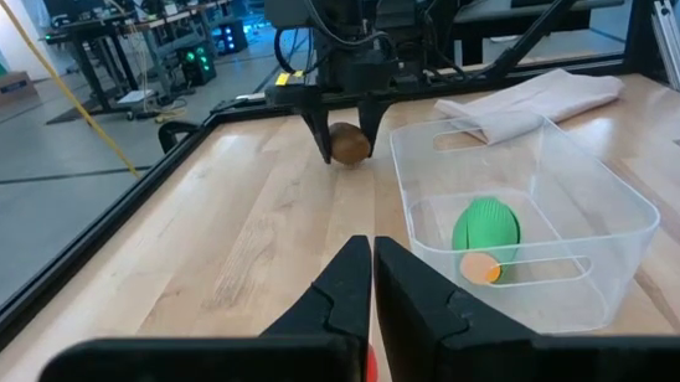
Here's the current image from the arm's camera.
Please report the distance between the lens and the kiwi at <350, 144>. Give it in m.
0.487 m, roughly.

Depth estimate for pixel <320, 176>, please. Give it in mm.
Somewhere near 505 mm.

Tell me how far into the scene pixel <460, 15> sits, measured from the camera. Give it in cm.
It's roughly 99.5 cm from the lens.

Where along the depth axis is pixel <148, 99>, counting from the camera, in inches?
I'd estimate 157.1 in.

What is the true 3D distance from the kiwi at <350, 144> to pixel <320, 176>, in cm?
Looks like 5.6 cm.

